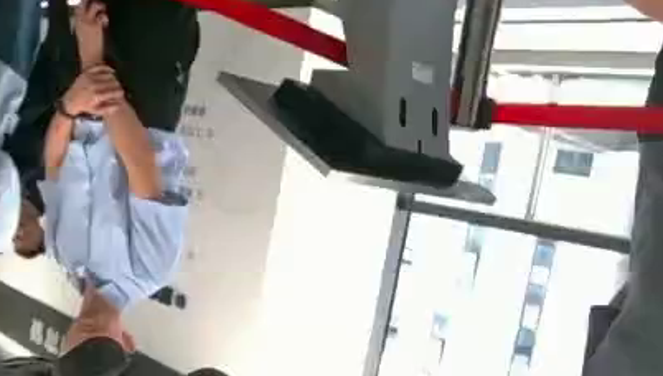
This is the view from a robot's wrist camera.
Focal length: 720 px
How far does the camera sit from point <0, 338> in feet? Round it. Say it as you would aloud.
sixteen feet
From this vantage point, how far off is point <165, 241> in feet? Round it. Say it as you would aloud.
six feet
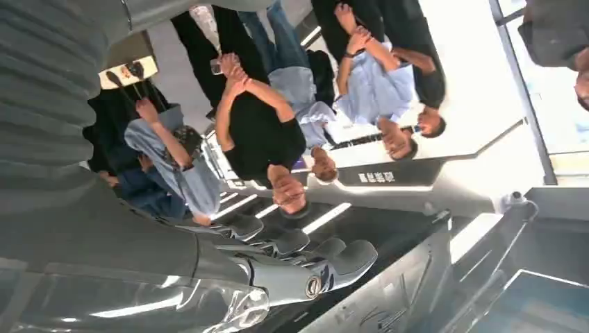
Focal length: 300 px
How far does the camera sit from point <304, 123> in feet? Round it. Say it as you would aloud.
seven feet
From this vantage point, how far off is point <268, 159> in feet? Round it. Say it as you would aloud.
six feet
